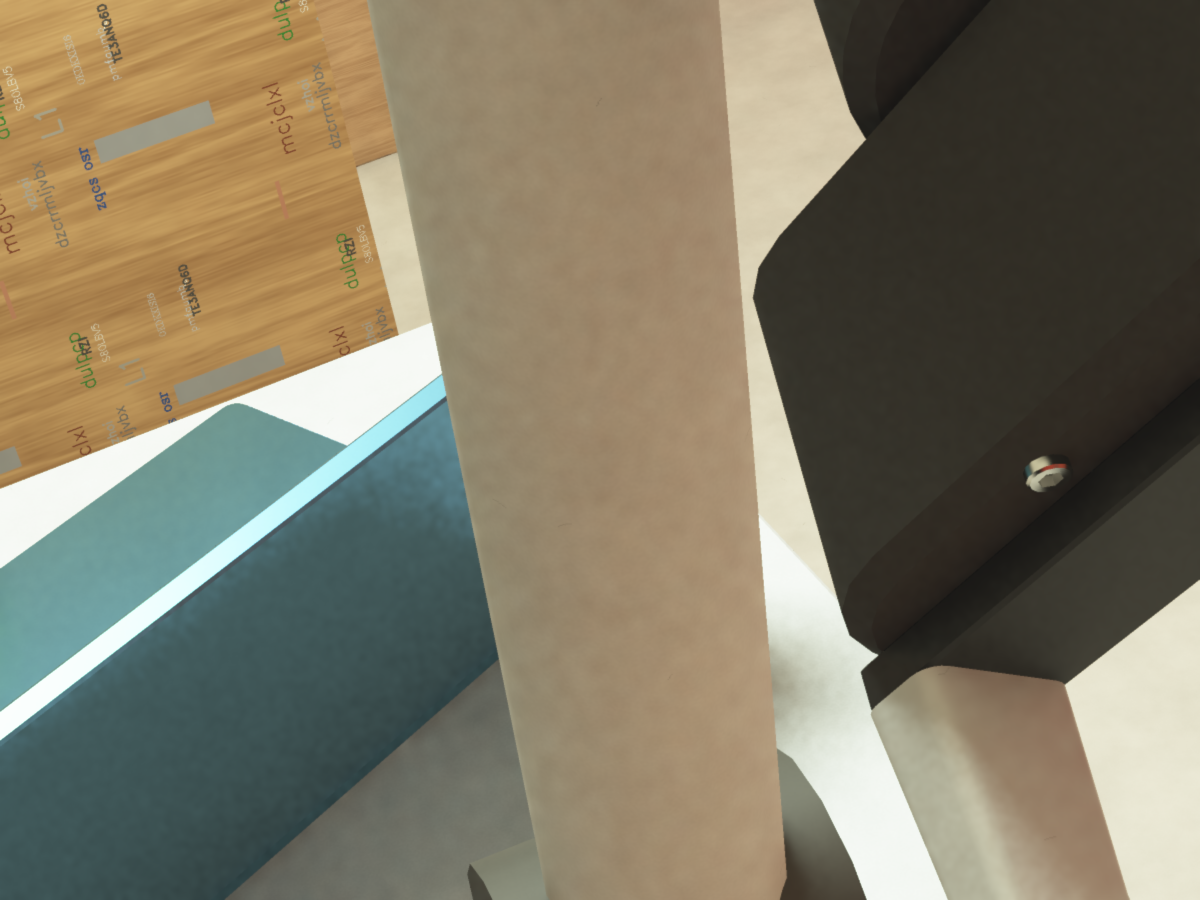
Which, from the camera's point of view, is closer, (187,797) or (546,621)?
(546,621)

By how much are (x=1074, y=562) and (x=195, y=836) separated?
53.3cm

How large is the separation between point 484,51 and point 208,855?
0.46 m

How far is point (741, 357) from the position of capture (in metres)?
0.43

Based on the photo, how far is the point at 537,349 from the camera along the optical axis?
1.313ft

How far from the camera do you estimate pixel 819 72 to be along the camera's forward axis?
279.4cm

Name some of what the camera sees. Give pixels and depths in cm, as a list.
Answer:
- laptop (230, 650): 68.1 cm

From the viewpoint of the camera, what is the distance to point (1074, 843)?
0.26 meters

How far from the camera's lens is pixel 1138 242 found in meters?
0.23

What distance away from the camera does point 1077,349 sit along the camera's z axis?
0.787ft

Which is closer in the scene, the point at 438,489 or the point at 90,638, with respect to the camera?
the point at 438,489

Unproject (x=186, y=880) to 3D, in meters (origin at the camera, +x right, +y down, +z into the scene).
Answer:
(-0.130, 0.135, 0.763)

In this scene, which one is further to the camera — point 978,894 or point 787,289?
point 787,289

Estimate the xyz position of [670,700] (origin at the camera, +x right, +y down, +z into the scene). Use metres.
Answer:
(0.014, 0.048, 0.466)

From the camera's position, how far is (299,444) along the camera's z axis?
98.8 centimetres

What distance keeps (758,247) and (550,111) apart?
2156 mm

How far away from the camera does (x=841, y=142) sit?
265.5cm

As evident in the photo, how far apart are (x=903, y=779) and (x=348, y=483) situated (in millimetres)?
421
